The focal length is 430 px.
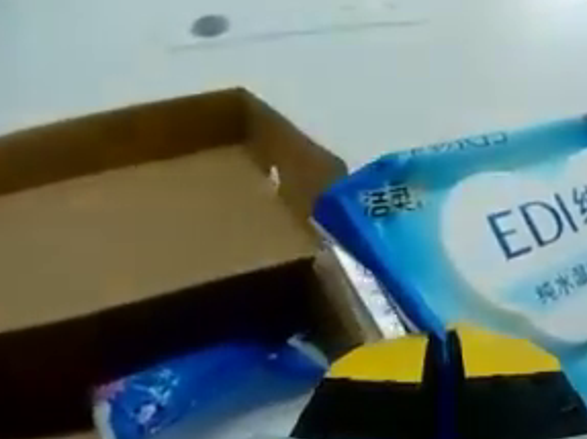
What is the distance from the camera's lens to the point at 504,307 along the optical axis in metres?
0.120

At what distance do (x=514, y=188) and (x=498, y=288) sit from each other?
40 mm

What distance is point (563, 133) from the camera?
151mm

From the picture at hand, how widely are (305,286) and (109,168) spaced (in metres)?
0.179

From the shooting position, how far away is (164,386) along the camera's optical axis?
7.32 inches

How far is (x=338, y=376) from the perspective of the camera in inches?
3.47

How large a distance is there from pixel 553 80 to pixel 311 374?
0.412 metres

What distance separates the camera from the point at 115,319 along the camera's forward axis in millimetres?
168

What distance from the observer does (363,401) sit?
0.257 feet

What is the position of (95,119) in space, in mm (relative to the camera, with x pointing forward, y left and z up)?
(269, 140, 58)

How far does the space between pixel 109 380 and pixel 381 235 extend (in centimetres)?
15.6

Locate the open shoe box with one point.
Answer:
(62, 244)

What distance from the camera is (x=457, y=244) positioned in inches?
5.03

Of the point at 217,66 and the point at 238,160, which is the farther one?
the point at 217,66

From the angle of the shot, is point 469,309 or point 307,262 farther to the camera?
point 307,262

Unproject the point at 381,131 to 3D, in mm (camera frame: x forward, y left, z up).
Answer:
(341, -71, 71)

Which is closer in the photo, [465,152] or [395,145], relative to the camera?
[465,152]

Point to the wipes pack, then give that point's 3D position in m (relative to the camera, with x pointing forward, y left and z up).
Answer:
[549,256], at (0.128, -0.084, -0.015)

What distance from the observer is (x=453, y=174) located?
136 millimetres
